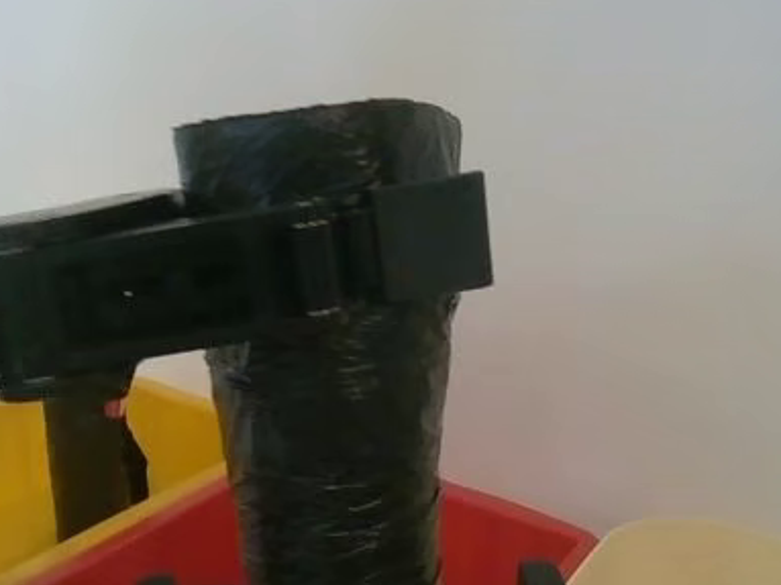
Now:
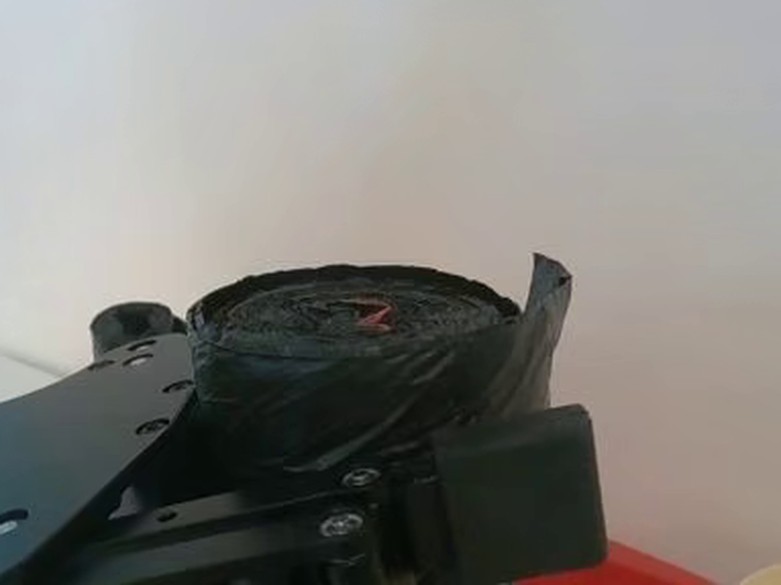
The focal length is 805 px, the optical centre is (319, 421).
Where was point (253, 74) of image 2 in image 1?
[203, 72]
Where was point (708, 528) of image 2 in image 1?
[590, 503]
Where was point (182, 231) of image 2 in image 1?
hidden
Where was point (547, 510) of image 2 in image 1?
[445, 238]
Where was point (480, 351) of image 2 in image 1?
[403, 131]
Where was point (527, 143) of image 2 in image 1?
hidden
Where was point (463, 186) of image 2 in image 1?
hidden
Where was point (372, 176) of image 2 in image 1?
hidden
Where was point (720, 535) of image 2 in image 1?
[601, 509]
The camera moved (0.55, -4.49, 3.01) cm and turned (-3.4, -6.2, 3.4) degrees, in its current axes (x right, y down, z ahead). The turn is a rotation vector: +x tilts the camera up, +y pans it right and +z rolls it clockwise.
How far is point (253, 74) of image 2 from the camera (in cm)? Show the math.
Match in image 1: (203, 72)
Lens distortion: small
With the camera's turn undone = (203, 72) rotated by (3.4, 6.2, -3.4) degrees = (267, 23)
Parallax in y = 23 − 74 = -51 px
Pixels from centre = 23 − 421 = -398 px
Depth = (focal length × move down − pixels from centre × move ahead) / parallax = (805 × (-4.49) − (-398) × 3.01) / (-51) = (-3614.45 − (-1197.98)) / (-51) = -2416.47 / (-51) = 47.4 cm
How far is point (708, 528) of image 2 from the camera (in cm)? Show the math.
Match in image 1: (590, 503)
Lens distortion: small
With the camera's turn undone = (590, 503) rotated by (3.4, 6.2, -3.4) degrees = (693, 438)
Parallax in y = 438 − 528 = -90 px
Pixels from centre = 438 − 421 = 17 px
Depth = (focal length × move down − pixels from centre × move ahead) / parallax = (805 × (-4.49) − 17 × 3.01) / (-90) = (-3614.45 − 51.17) / (-90) = -3665.62 / (-90) = 40.7 cm
